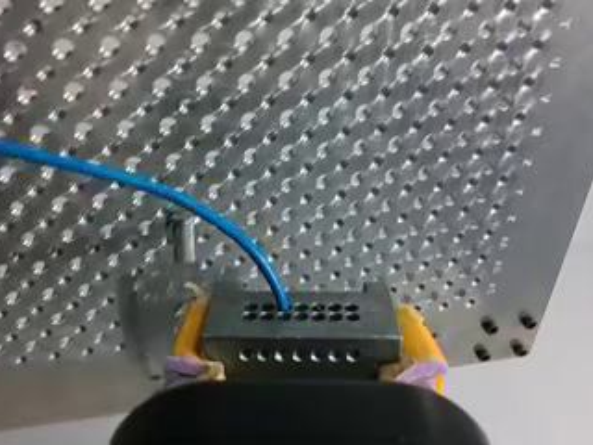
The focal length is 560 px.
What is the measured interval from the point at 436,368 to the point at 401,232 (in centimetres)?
23.6

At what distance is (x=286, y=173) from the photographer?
306 mm

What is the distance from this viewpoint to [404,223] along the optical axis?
341 millimetres

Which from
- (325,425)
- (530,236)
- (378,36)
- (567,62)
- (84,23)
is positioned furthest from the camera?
(530,236)

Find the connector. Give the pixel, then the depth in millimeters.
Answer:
[299, 325], 116 millimeters

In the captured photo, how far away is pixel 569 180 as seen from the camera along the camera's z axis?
0.346m

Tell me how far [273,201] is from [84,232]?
0.105 metres

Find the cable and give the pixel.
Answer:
(123, 175)

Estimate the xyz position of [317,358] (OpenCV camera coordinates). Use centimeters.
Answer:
(0.5, 2.9, 11.7)

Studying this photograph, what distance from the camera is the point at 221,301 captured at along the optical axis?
123 mm

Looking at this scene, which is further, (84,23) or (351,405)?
(84,23)

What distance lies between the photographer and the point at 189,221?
30.7 centimetres

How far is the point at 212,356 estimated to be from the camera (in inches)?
4.56

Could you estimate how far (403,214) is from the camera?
1.118ft

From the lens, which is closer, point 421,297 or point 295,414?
point 295,414

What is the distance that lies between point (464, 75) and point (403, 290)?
0.147 meters

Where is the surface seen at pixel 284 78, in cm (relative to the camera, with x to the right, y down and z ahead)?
(-0.6, -7.1, 27.7)

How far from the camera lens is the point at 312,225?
1.081ft

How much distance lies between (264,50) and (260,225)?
100mm
